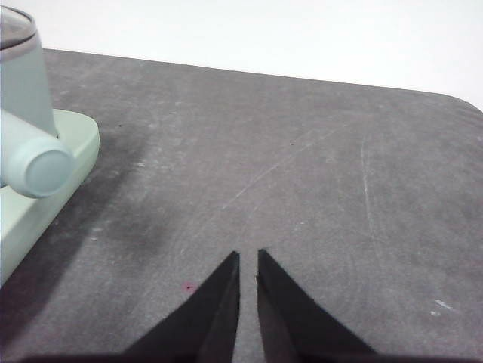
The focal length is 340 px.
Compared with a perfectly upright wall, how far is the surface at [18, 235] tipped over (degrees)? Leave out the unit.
2
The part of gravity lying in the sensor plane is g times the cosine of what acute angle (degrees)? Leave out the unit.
35
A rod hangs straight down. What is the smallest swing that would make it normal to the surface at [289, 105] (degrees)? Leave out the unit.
0
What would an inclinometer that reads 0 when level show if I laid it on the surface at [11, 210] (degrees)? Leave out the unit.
3
